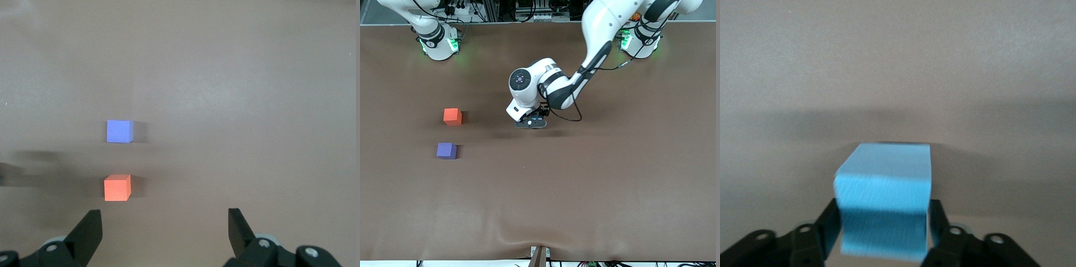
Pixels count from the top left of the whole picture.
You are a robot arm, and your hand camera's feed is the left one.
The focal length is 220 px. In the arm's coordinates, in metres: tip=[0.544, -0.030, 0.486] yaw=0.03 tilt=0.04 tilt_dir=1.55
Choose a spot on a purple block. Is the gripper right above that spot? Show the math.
Purple block: at (119, 131)
Going straight down, the gripper lands at: (174, 141)
Offset right in the image ≈ -0.145 m
Offset up in the image ≈ 0.036 m
Image right, in the arm's axes = (cos(yaw), sin(yaw)) = (cos(0.03), sin(0.03)) = (1.000, 0.030)
Image up, in the arm's axes = (-sin(yaw), cos(yaw)) = (-0.030, 1.000)
Move = offset right × image right + offset up × image up = -0.145 × (1.000, 0.030) + 0.036 × (-0.030, 1.000) = (-0.146, 0.032) m
Target = tip + move = (0.544, -0.030) + (-0.146, 0.032) = (0.398, 0.002) m
Length of the move = √((-0.146)² + 0.032²) = 0.149 m
Lined up (within 0.02 m)? 0.149 ≥ 0.02, so no
